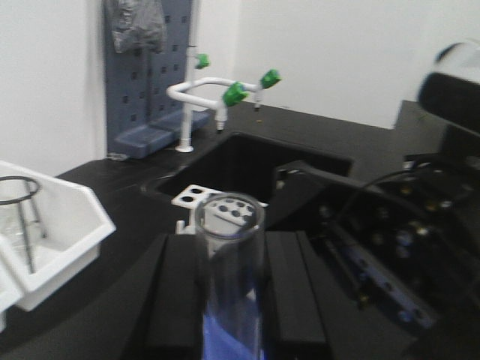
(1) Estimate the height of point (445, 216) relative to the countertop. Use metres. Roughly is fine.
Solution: Around 0.31 metres
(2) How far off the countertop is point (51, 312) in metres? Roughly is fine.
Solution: Around 0.00 metres
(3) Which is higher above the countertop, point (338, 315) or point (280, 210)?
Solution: Point (338, 315)
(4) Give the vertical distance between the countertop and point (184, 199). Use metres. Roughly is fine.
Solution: Around 0.09 metres
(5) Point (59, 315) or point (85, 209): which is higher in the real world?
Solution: Point (85, 209)
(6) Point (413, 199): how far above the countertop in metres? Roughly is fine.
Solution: Around 0.31 metres
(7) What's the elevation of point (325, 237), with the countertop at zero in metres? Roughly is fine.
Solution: Around 0.27 metres
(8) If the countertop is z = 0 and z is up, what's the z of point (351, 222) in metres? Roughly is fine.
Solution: Around 0.28 metres
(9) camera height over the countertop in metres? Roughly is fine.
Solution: Around 0.40 metres
